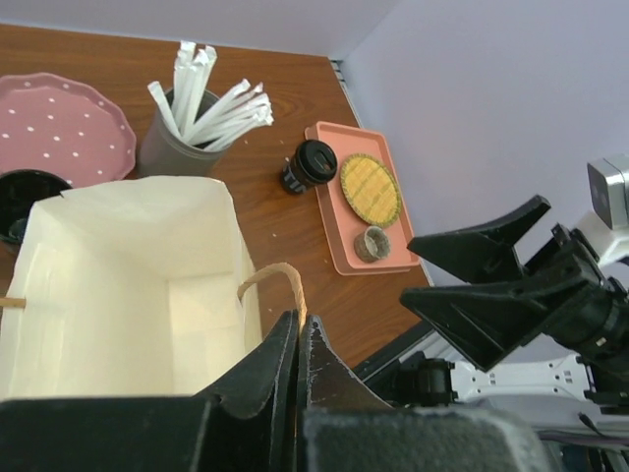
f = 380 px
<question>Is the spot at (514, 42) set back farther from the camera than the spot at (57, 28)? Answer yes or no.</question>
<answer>yes</answer>
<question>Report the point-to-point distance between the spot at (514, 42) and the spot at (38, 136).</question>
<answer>839 mm</answer>
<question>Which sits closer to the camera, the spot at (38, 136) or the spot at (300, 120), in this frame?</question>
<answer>the spot at (38, 136)</answer>
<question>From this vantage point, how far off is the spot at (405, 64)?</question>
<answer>925 mm</answer>
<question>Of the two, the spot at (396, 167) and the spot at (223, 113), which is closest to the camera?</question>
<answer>the spot at (223, 113)</answer>
